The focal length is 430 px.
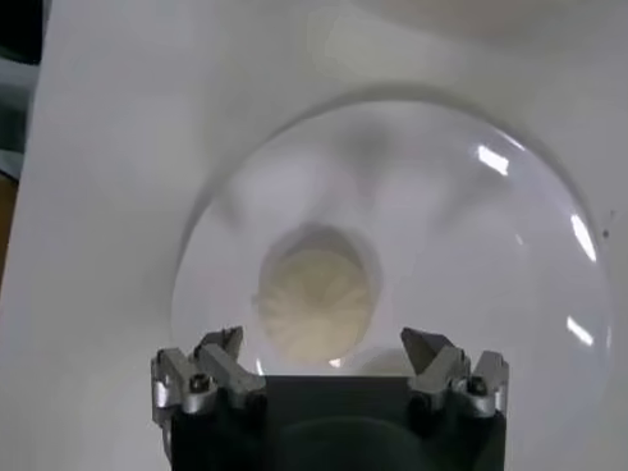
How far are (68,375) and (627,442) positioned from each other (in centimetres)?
43.5

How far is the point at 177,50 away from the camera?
31.3 cm

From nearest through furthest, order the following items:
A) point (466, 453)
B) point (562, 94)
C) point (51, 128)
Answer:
point (466, 453) < point (51, 128) < point (562, 94)

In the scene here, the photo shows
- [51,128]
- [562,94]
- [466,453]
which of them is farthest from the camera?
[562,94]

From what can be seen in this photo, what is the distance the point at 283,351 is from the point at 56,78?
0.259 metres

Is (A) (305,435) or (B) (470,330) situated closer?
(A) (305,435)

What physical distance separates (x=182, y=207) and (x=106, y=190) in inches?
2.22

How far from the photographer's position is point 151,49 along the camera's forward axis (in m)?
0.312

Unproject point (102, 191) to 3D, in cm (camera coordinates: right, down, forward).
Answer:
(-15.5, -3.2, 30.7)

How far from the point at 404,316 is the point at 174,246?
18.0cm

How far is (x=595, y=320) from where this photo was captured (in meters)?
0.324

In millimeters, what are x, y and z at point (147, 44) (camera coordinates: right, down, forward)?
(-124, -142, 311)

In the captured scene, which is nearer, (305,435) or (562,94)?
(305,435)

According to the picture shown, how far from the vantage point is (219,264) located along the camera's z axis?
0.968 feet

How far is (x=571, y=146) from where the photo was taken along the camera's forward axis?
33.7 cm

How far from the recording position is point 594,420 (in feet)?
1.100

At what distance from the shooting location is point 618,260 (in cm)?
34.0

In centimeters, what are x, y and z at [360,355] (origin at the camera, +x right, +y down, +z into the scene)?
(3.4, 9.0, 31.9)

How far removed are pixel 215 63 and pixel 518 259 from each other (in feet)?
0.895

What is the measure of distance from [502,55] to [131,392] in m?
0.381

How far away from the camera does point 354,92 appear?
32.4 cm

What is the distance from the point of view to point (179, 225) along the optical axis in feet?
1.023
